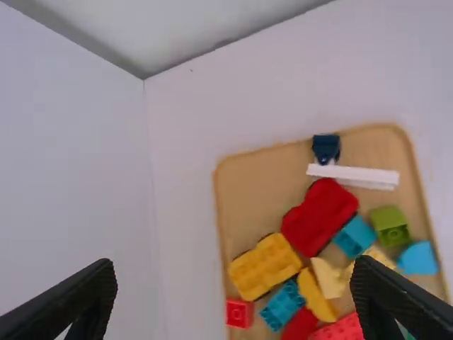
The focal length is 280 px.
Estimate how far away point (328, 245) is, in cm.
35.4
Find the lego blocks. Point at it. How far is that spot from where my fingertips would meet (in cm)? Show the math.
Where the fingertips would meet: at (233, 273), depth ≈ 9.5 cm
Lego blocks: at (265, 267), depth ≈ 35.8 cm
Forward = object depth − fingertip depth = 35.8 − 9.5 = 26.3 cm
Right of the fingertips ≈ 4.3 cm
Down from the fingertips ≈ 8.8 cm
Straight-line distance = √(forward² + right² + down²) = √(26.3² + 4.3² + 8.8²) = 28.1 cm
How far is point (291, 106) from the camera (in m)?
0.403
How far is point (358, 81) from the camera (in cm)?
36.6
